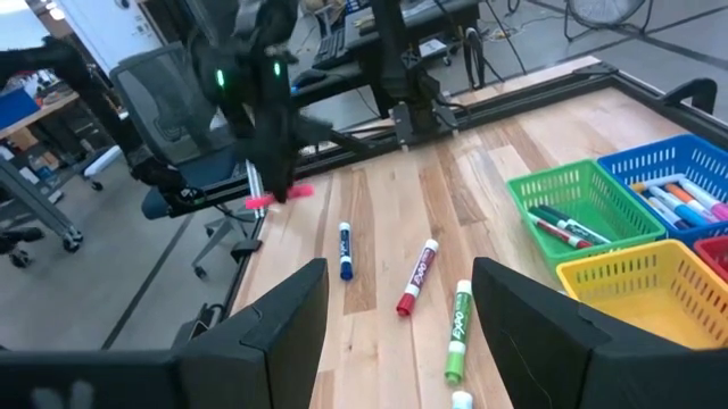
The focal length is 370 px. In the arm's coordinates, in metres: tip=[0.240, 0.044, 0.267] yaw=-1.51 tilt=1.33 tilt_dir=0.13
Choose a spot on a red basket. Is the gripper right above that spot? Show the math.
Red basket: pixel (711, 248)
Going straight down, the gripper lands: below the image
Gap right in the image ≈ 0.251 m
Gap up in the image ≈ 0.172 m
Image right, in the arm's axes = (cos(yaw), sin(yaw)) = (cos(-1.51), sin(-1.51)) = (0.061, -0.998)
Image up, in the arm's axes = (-sin(yaw), cos(yaw)) = (0.998, 0.061)
Move = gap right × image right + gap up × image up = 0.251 × (0.061, -0.998) + 0.172 × (0.998, 0.061) = (0.187, -0.240) m
New position = tip + move = (0.240, 0.044) + (0.187, -0.240) = (0.427, -0.196) m
Length of the move = √(0.187² + (-0.240)²) = 0.304 m
Lined up (within 0.02 m)? 0.304 ≥ 0.02, so no
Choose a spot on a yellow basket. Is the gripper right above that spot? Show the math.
Yellow basket: pixel (648, 283)
Going straight down, the gripper lands: below the image
Gap right in the image ≈ 0.206 m
Gap up in the image ≈ 0.176 m
Image right, in the arm's axes = (cos(yaw), sin(yaw)) = (cos(-1.51), sin(-1.51)) = (0.061, -0.998)
Image up, in the arm's axes = (-sin(yaw), cos(yaw)) = (0.998, 0.061)
Move = gap right × image right + gap up × image up = 0.206 × (0.061, -0.998) + 0.176 × (0.998, 0.061) = (0.188, -0.195) m
New position = tip + move = (0.240, 0.044) + (0.188, -0.195) = (0.428, -0.151) m
Length of the move = √(0.188² + (-0.195)²) = 0.271 m
Lined up (within 0.02 m)? 0.271 ≥ 0.02, so no
